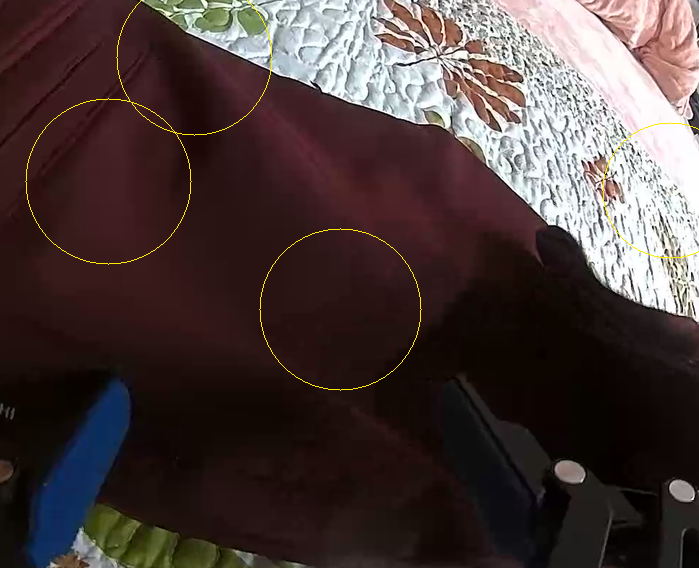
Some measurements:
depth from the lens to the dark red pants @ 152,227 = 14.1 cm
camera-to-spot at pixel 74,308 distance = 11.7 cm
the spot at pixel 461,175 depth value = 24.2 cm
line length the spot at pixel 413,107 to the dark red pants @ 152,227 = 21.5 cm
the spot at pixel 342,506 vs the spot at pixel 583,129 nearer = The spot at pixel 342,506
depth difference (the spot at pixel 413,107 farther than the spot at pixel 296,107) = 8.6 cm
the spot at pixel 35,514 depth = 5.3 cm
